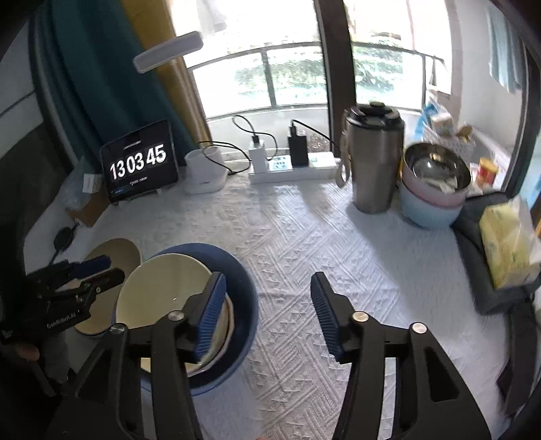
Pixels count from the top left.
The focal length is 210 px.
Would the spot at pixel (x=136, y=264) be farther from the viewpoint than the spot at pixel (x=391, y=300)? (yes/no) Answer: yes
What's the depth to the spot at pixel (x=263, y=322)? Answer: 22.8 centimeters
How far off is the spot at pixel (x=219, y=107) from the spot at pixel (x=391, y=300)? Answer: 216.8 centimeters
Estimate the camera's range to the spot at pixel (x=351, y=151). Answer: 28.1 centimeters
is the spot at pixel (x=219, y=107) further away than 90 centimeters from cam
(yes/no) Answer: yes
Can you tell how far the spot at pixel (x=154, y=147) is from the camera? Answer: 46.1 centimeters
